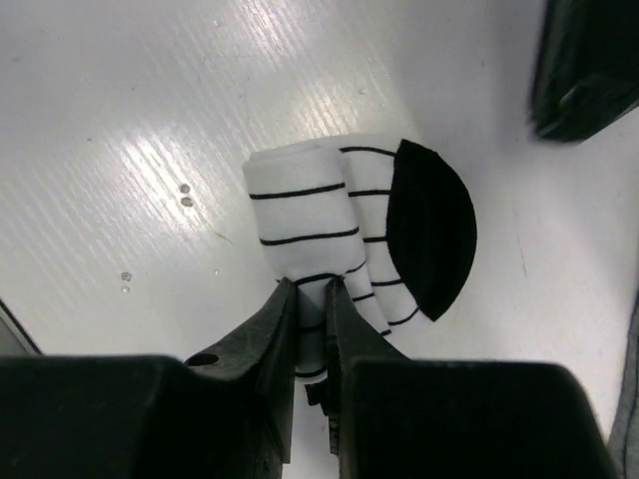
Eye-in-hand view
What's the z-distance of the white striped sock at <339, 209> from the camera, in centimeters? 13.8 cm
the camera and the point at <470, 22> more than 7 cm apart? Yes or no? yes
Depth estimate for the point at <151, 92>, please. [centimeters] 15.1 cm
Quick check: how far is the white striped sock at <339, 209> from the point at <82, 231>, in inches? 4.0 in
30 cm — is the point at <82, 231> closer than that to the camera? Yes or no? yes
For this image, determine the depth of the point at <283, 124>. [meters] 0.156 m
